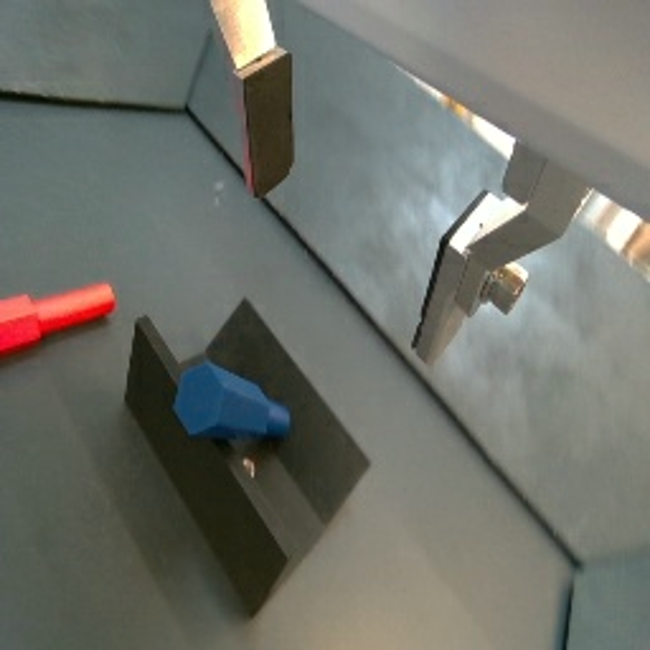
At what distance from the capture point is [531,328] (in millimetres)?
370

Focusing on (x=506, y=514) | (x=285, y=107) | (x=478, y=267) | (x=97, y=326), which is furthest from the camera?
(x=506, y=514)

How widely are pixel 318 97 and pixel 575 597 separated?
0.439 meters

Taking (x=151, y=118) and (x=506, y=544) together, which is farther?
(x=151, y=118)

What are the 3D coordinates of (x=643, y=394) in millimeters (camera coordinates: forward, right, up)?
(342, 283, -44)

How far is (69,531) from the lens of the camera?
0.600 ft

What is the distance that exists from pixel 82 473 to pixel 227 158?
346 mm

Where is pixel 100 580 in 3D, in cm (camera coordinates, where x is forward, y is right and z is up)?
(17.7, -9.8, -8.5)

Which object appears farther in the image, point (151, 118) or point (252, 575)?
point (151, 118)

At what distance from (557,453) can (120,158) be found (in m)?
0.449

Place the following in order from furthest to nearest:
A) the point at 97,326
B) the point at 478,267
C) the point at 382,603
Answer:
1. the point at 97,326
2. the point at 382,603
3. the point at 478,267

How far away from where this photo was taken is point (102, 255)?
29.5 centimetres

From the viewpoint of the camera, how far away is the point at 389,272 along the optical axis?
1.326ft

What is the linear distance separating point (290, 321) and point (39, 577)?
0.724 ft

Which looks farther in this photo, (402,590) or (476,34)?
(402,590)

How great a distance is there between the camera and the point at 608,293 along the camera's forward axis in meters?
0.366

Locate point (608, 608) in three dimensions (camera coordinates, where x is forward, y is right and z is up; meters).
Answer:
(0.277, 0.204, -0.148)

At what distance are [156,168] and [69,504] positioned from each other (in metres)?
0.279

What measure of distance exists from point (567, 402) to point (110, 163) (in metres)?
0.446

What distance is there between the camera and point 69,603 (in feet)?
0.551

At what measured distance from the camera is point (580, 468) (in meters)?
0.336

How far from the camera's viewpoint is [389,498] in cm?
28.0

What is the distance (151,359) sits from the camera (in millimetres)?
206
